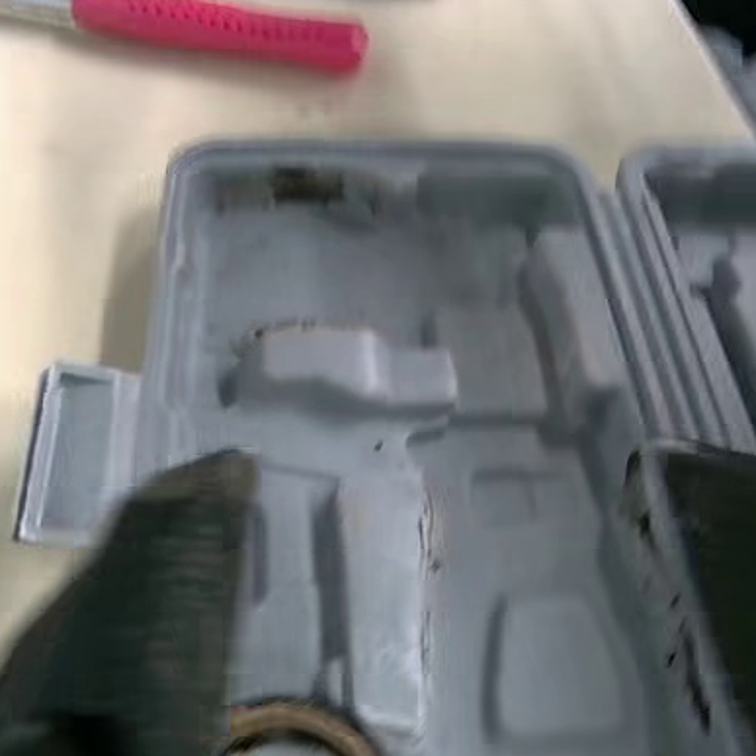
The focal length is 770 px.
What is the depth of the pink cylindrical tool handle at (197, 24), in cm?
25.9
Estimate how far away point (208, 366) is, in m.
0.17
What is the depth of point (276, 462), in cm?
16.1
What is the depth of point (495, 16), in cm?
28.3
